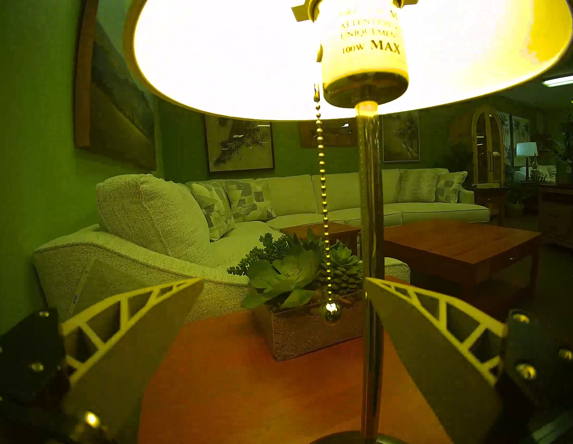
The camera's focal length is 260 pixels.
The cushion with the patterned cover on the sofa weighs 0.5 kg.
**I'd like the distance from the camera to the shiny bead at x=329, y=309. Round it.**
6in

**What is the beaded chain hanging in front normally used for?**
It is pulled to switch the light on or off.

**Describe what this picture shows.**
A lit table lamp and a planter of succulents stand on a wooden table between two gripper fingers, with a long light-coloured sofa, a coffee table and framed pictures behind them.

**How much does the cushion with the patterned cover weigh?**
It weighs 0.5 kg.

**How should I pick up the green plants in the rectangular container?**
Gently, by the container, not the leaves.

